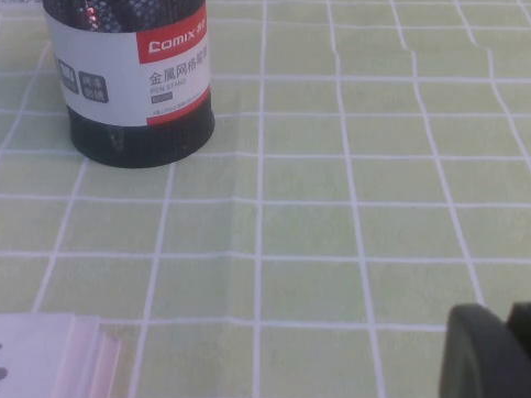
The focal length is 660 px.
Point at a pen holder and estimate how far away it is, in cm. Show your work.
Location: (130, 40)
Edge pixels: (57, 66), (207, 61)
Size in the image = √((207 - 57)² + (66 - 61)²) = 150 px
Physical size ≈ 7.5 cm
Depth = focal length · physical size / size in the image = 660 · 7.5 / 150 = 33.0 cm
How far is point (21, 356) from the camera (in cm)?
24.9
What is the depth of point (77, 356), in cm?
25.1
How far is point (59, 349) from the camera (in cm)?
25.2
